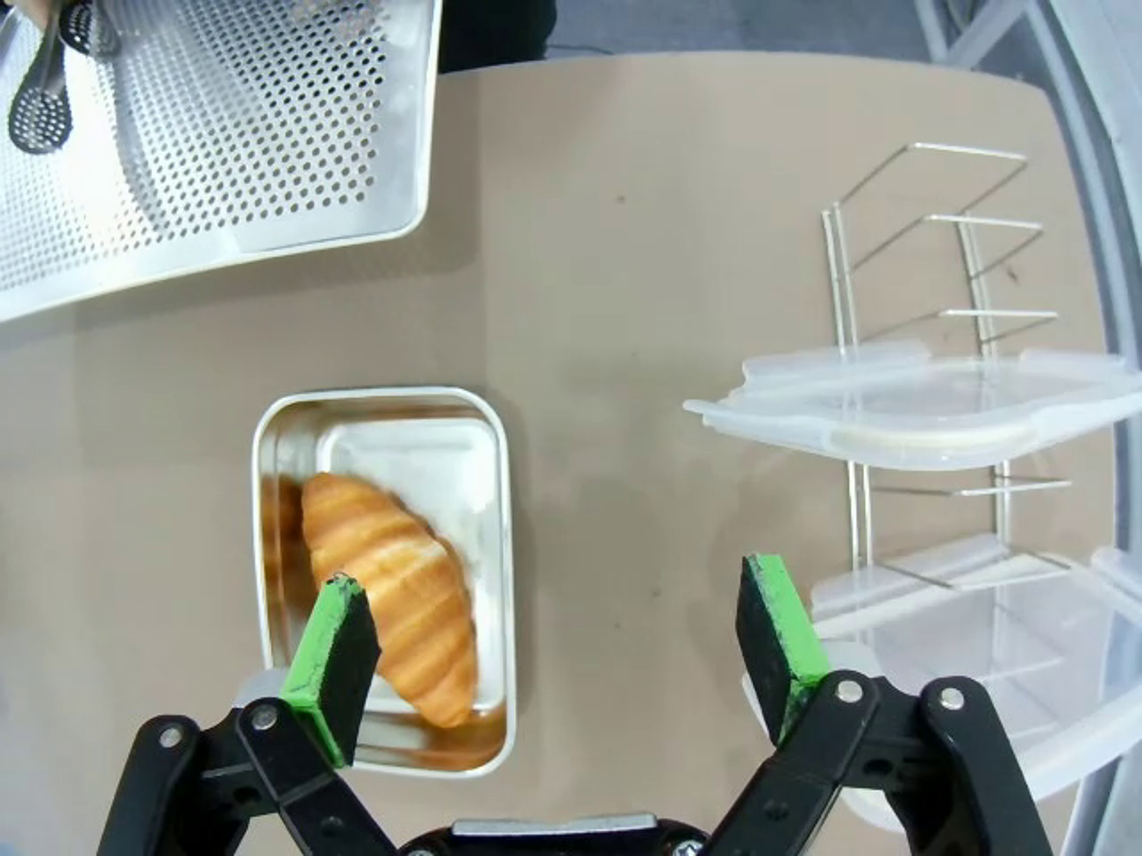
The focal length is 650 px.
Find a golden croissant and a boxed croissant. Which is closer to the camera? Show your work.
Golden croissant: pixel (359, 534), depth ≈ 30.6 cm
Boxed croissant: pixel (382, 489), depth ≈ 34.1 cm
Depths: 30.6 < 34.1
Closer: golden croissant
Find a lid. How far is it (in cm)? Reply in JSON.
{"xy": [885, 418], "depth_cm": 17.0}
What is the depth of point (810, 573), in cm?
32.4
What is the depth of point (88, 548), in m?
0.36
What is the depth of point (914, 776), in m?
0.08
